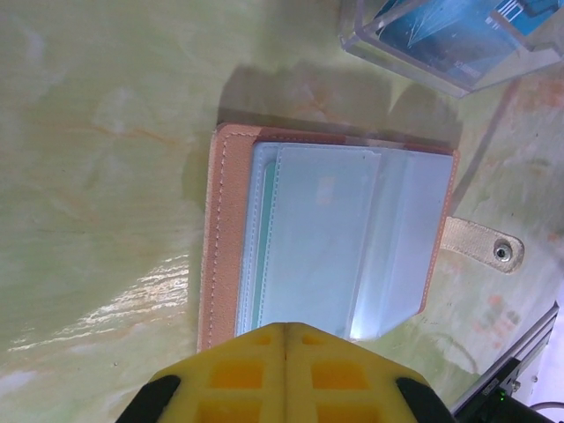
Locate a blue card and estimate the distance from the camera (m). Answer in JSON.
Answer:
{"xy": [449, 26], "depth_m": 0.134}

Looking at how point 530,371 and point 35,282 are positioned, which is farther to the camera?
point 530,371

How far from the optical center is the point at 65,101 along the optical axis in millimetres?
80

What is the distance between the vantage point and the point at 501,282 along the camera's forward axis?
1.139 ft

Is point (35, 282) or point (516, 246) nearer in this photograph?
point (35, 282)

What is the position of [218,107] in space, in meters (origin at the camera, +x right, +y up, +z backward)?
(-0.019, 0.031, -0.105)

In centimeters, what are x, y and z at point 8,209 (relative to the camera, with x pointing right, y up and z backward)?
(-6.3, 0.0, -7.9)

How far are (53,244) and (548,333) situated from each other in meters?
0.779

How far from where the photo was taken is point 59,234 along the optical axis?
87 mm

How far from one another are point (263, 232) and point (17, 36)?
80mm

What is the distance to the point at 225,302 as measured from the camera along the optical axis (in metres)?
0.119

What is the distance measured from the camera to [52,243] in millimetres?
86

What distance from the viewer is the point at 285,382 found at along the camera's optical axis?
6.3 centimetres

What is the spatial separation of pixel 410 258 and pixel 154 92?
0.481ft

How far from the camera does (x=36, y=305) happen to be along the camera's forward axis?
8.7 centimetres

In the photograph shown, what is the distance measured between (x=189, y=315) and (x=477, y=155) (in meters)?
0.211

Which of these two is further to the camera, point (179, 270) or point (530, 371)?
point (530, 371)

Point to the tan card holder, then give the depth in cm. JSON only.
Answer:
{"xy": [352, 229], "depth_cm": 14.4}

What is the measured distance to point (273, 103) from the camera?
11.7 centimetres
